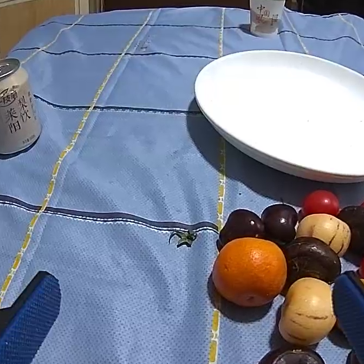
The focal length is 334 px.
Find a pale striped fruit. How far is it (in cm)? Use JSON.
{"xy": [306, 311], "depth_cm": 17.2}
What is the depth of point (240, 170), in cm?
30.9
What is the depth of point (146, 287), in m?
0.22
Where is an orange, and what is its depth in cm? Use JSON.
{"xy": [249, 271], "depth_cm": 18.7}
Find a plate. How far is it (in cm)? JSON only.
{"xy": [303, 113], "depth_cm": 37.4}
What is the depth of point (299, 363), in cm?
16.3
